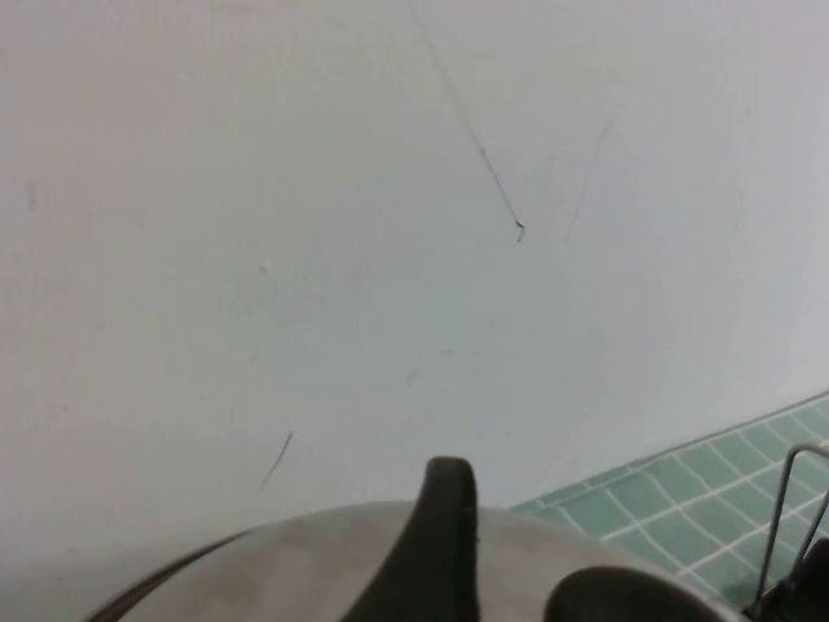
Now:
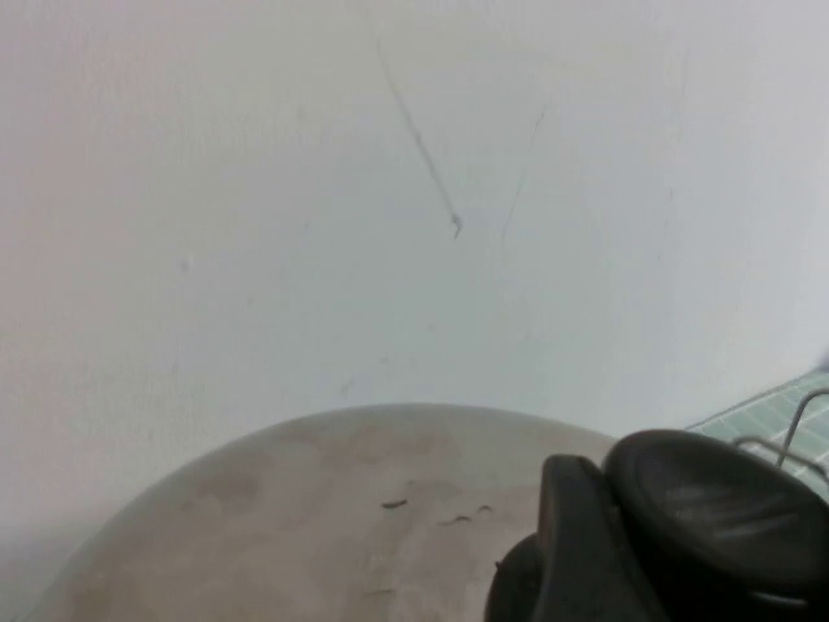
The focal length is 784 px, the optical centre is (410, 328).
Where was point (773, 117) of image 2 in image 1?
out of view
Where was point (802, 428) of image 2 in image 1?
out of view
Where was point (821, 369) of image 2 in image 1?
out of view
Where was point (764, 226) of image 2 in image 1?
out of view
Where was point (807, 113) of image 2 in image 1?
out of view
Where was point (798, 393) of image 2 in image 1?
out of view
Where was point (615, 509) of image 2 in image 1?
on the gripper
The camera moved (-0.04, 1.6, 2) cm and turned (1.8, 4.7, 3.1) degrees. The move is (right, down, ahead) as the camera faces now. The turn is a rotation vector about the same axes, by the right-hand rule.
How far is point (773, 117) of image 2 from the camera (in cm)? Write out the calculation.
Match in image 1: out of view, so can't triangulate
Depth by eye ~ 51.0 cm
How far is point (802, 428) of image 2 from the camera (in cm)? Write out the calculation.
Match in image 1: out of view, so can't triangulate
Depth by eye ~ 77.5 cm
